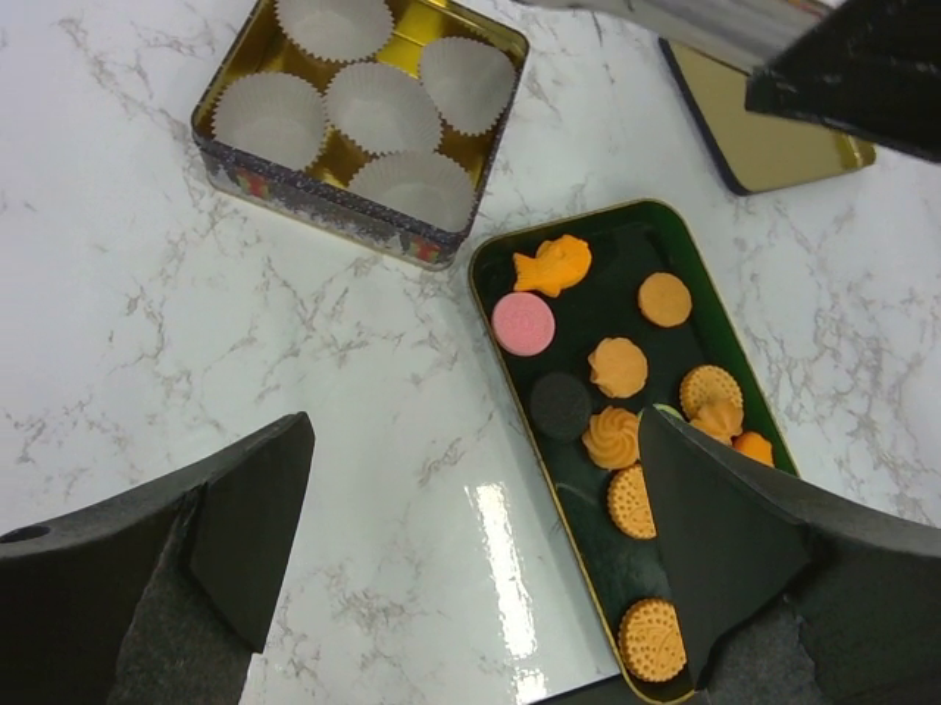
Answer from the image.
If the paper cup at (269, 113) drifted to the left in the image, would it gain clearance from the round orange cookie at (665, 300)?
yes
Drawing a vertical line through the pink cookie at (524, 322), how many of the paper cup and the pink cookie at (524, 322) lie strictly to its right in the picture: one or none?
none
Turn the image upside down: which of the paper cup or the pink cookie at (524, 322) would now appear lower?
the paper cup
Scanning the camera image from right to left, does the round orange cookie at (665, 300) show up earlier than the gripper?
yes
